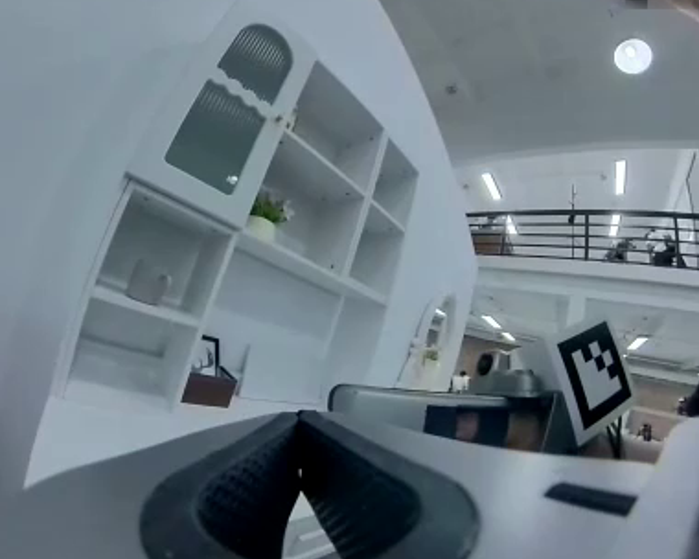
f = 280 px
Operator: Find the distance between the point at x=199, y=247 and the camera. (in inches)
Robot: 30.5
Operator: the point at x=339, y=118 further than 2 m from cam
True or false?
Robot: False
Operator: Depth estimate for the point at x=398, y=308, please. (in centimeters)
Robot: 165.3
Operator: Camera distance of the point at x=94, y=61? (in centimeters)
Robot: 44.7
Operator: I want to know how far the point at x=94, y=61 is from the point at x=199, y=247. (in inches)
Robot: 26.3
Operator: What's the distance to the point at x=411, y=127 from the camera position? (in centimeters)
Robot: 163.4
